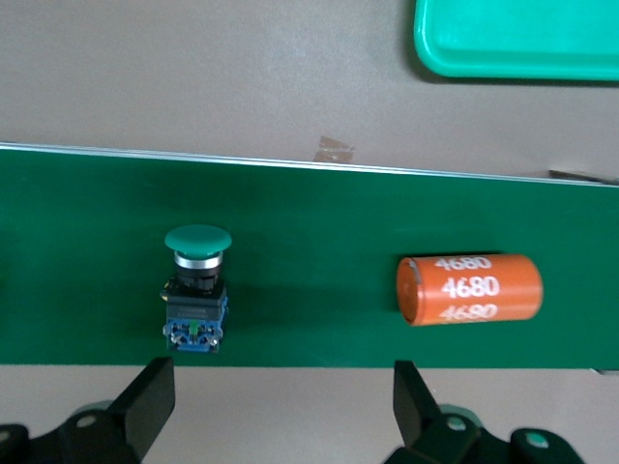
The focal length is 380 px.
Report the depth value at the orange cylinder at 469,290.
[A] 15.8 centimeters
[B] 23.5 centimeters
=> [B] 23.5 centimeters
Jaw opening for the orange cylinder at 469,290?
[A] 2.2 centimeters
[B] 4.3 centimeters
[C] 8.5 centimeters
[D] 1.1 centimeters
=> [B] 4.3 centimeters
